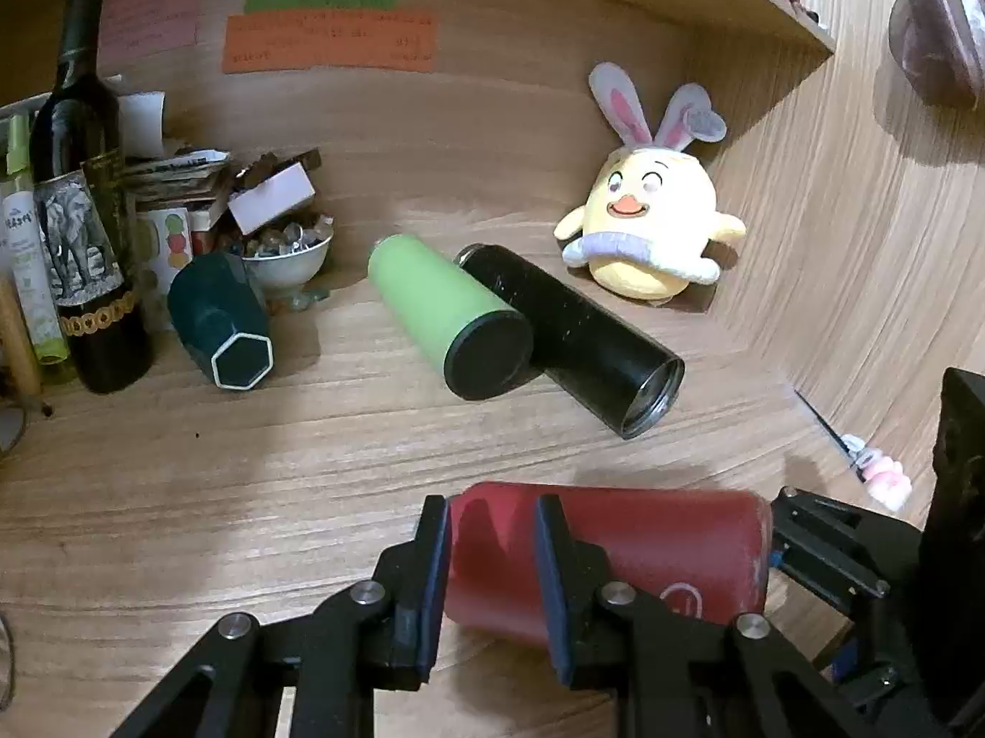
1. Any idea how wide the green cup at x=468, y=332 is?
That'd be about 6cm.
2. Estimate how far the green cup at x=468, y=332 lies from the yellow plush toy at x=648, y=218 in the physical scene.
It comes to 26cm.
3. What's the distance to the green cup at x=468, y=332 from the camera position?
Approximately 26cm.
